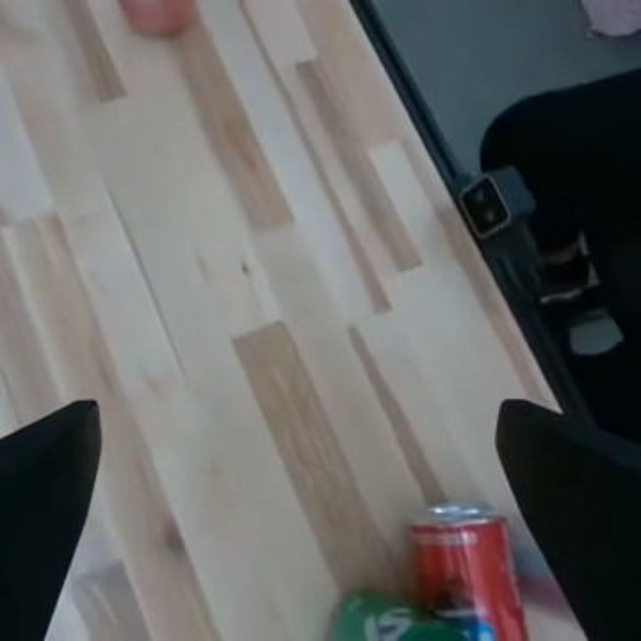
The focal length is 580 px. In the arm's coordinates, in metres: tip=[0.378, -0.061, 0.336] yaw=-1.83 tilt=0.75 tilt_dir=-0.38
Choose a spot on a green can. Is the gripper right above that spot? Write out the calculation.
Green can: at (374, 616)
Where the gripper would land: (215, 531)
Error right in the picture: about 0.097 m
Error up in the picture: about -0.053 m
Picture right, in the arm's axes = (cos(yaw), sin(yaw)) = (cos(-1.83), sin(-1.83)) = (-0.256, -0.967)
Picture up, in the arm's axes = (-sin(yaw), cos(yaw)) = (0.967, -0.256)
Move = error right * picture right + error up * picture up = 0.097 * (-0.256, -0.967) + (-0.053) * (0.967, -0.256) = (-0.076, -0.080) m
Goal = tip + move = (0.378, -0.061) + (-0.076, -0.080) = (0.302, -0.141) m
Distance to move = sqrt((-0.076)^2 + (-0.080)^2) = 0.110 m
Lined up (within 0.02 m)? 0.110 >= 0.02, so no
